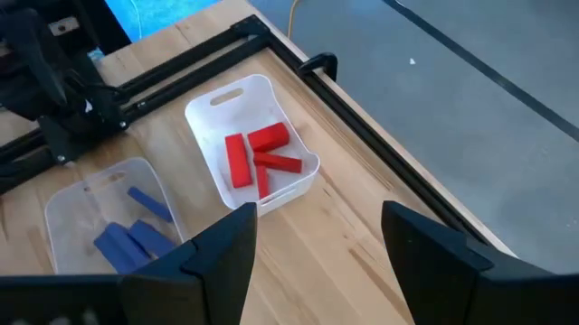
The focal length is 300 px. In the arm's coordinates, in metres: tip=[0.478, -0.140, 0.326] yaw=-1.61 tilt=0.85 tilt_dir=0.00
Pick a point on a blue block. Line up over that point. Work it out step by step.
Blue block: pixel (156, 207)
Spot straight below the gripper: (315, 291)
Gap right in the image ≈ -0.232 m
Gap up in the image ≈ 0.112 m
Image right, in the arm's axes = (cos(yaw), sin(yaw)) = (cos(-1.61), sin(-1.61)) = (-0.039, -0.999)
Image up, in the arm's axes = (-sin(yaw), cos(yaw)) = (0.999, -0.039)
Move = gap right × image right + gap up × image up = -0.232 × (-0.039, -0.999) + 0.112 × (0.999, -0.039) = (0.121, 0.227) m
Goal = tip + move = (0.478, -0.140) + (0.121, 0.227) = (0.599, 0.087) m
Length of the move = √(0.121² + 0.227²) = 0.257 m
Lined up before the move (within 0.02 m)? 0.257 ≥ 0.02, so no
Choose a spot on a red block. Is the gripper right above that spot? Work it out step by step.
Red block: pixel (270, 138)
Spot straight below the gripper: (315, 291)
Gap right in the image ≈ -0.066 m
Gap up in the image ≈ 0.223 m
Image right, in the arm's axes = (cos(yaw), sin(yaw)) = (cos(-1.61), sin(-1.61)) = (-0.039, -0.999)
Image up, in the arm's axes = (-sin(yaw), cos(yaw)) = (0.999, -0.039)
Move = gap right × image right + gap up × image up = -0.066 × (-0.039, -0.999) + 0.223 × (0.999, -0.039) = (0.225, 0.057) m
Goal = tip + move = (0.478, -0.140) + (0.225, 0.057) = (0.703, -0.083) m
Length of the move = √(0.225² + 0.057²) = 0.232 m
Lined up (within 0.02 m)? 0.232 ≥ 0.02, so no
